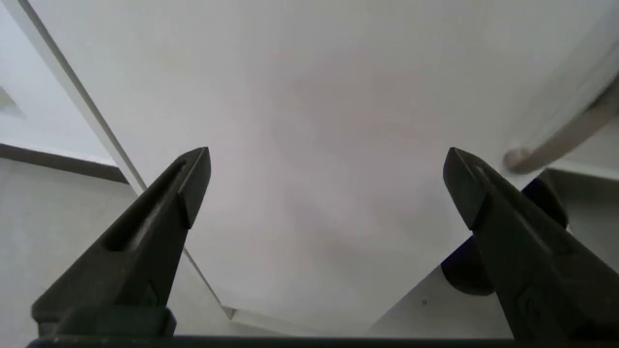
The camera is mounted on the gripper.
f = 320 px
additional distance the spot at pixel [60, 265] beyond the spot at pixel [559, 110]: 0.43 m.
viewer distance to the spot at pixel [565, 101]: 0.20 m.
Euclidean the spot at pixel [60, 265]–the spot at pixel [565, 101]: 0.82 m.
